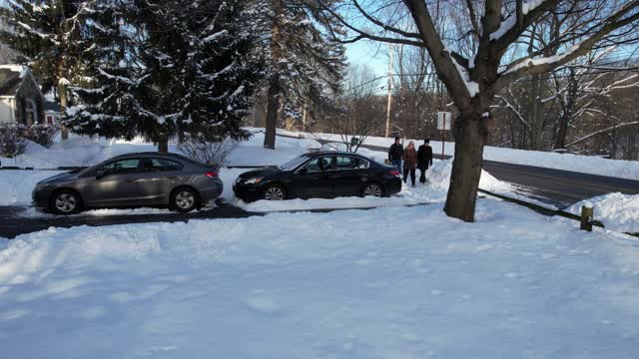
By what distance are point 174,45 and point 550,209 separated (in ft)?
52.6

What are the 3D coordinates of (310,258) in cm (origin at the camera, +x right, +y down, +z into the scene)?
(-14, 120, 648)

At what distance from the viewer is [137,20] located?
18000 mm

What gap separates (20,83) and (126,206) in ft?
103

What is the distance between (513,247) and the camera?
692 cm

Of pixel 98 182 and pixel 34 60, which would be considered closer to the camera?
pixel 98 182

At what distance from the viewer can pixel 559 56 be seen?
771 cm

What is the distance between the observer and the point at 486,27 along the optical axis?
27.1ft

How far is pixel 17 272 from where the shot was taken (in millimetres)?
5641

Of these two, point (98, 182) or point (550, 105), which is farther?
point (550, 105)

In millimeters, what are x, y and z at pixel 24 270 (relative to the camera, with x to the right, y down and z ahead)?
(-3922, 1214, 5711)

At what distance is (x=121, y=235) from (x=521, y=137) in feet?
145

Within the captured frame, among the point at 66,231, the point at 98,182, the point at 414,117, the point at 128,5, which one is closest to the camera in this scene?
the point at 66,231

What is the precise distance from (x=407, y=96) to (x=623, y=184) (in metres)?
33.2

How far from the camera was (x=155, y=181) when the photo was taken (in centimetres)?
1061

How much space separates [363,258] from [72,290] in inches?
152

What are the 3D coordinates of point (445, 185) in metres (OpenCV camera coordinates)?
(4.39, 0.23, 14.93)

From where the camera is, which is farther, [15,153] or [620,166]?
[620,166]

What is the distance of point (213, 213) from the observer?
413 inches

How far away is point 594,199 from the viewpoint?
980 cm

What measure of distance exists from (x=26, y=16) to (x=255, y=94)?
14.1 metres

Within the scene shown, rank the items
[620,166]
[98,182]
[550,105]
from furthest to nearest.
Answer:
1. [550,105]
2. [620,166]
3. [98,182]

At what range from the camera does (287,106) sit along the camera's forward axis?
47094 millimetres
